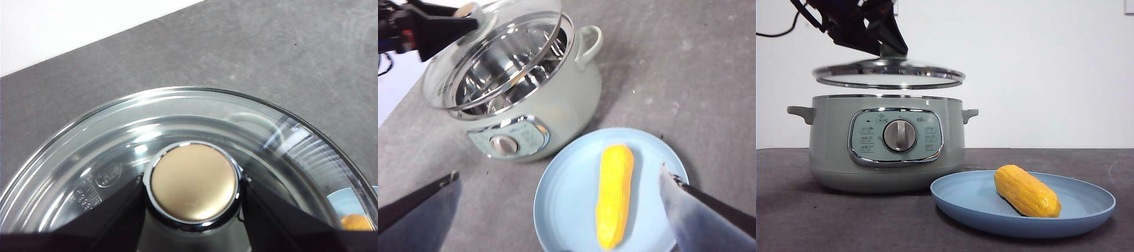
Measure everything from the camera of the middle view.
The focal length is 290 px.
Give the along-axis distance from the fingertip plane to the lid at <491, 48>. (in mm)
The lid at <491, 48> is 414 mm ahead.
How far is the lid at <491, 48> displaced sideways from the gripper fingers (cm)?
That's 12.7 cm to the left.
